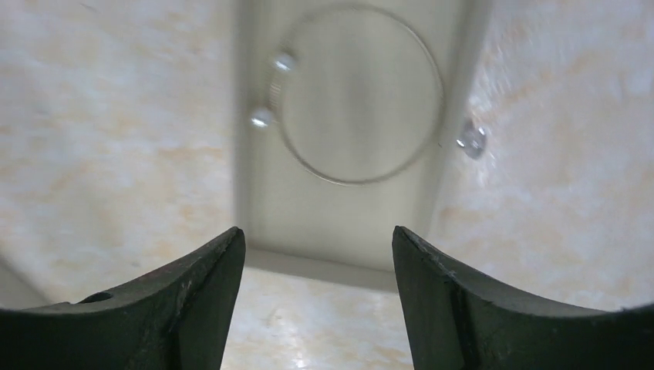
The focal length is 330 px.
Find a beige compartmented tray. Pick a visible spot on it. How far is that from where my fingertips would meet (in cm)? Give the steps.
Where the fingertips would meet: at (318, 233), depth ~ 14.9 cm
Beige compartmented tray: at (342, 167), depth ~ 23.4 cm
Forward = object depth - fingertip depth = 23.4 - 14.9 = 8.5 cm
Right of the fingertips ~ 1.4 cm
Down from the fingertips ~ -3.4 cm
Distance = sqrt(forward**2 + right**2 + down**2) = sqrt(8.5**2 + 1.4**2 + (-3.4)**2) = 9.3 cm
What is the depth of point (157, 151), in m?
0.249
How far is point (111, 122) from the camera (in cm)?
24.6
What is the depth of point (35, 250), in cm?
31.2
